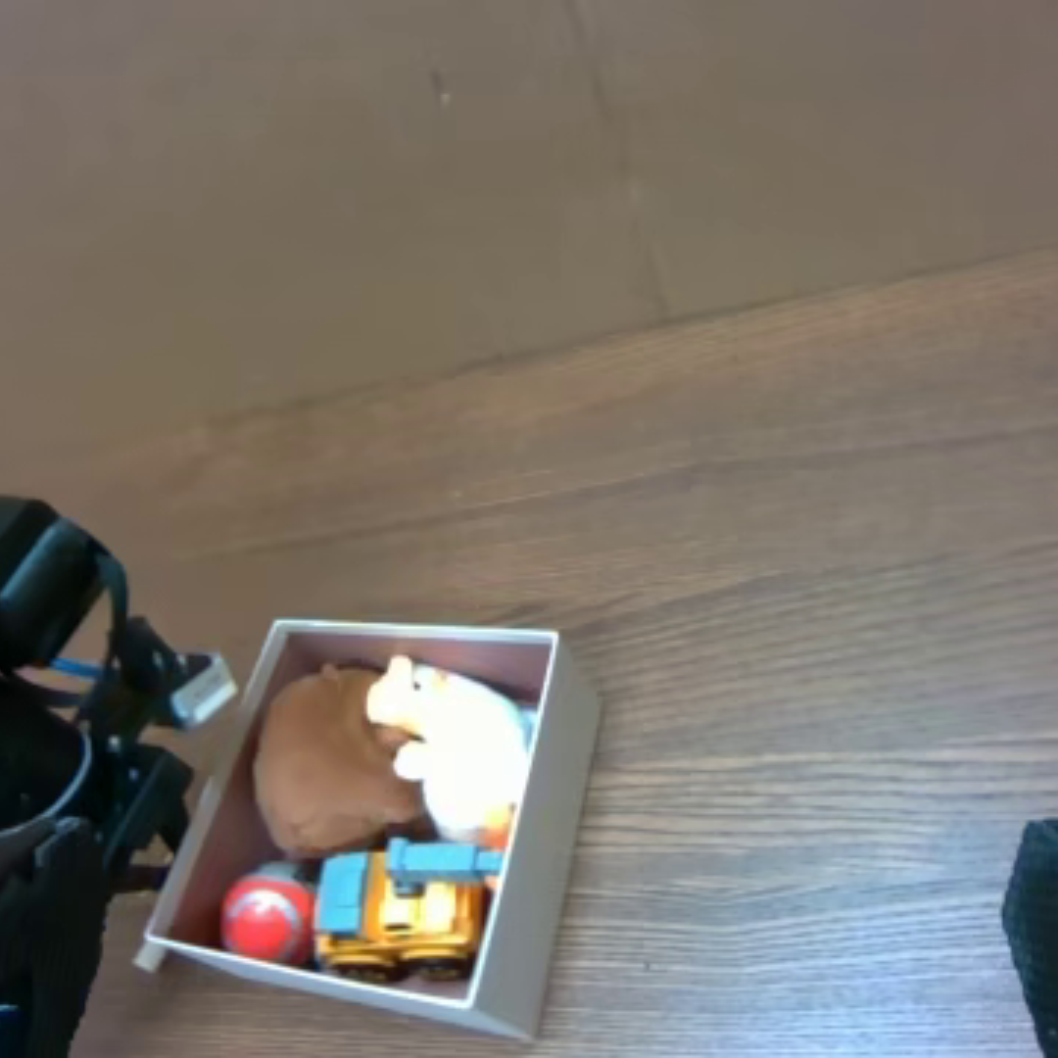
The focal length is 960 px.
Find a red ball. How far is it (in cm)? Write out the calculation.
Pixel: (271, 900)
Endpoints: (268, 865), (268, 959)
Size in the image = 959 - 865 = 94 px
True size: about 4.9 cm
Depth = focal length * true size / size in the image = 960 * 4.9 / 94 = 50.0 cm
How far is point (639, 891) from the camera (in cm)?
51.6
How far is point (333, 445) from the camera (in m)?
0.821
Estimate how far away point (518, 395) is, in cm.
78.0
